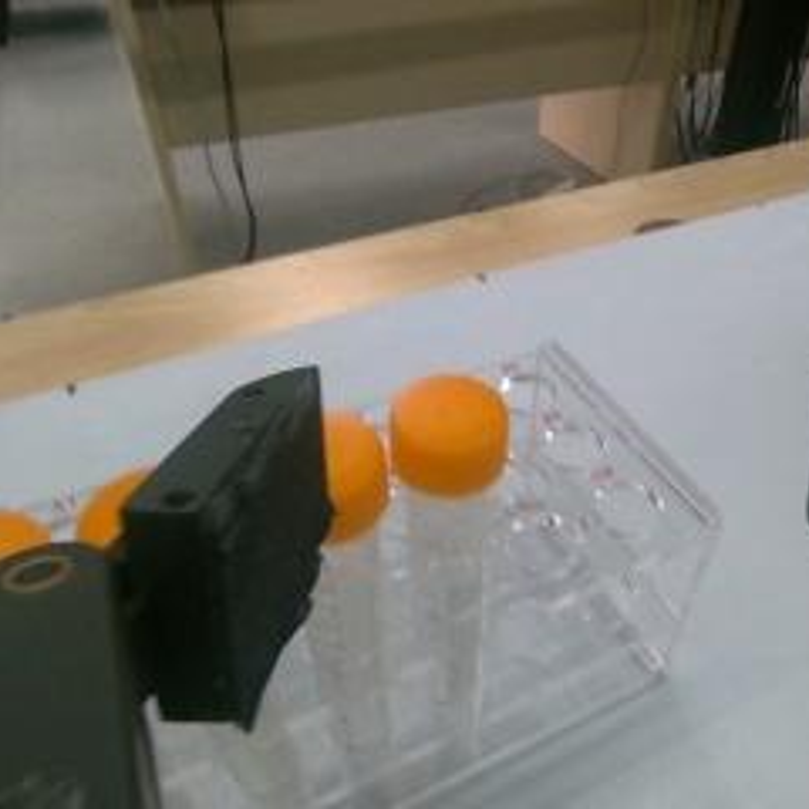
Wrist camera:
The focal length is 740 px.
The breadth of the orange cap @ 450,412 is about 0.02 metres.
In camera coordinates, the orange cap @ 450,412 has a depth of 0.13 metres.
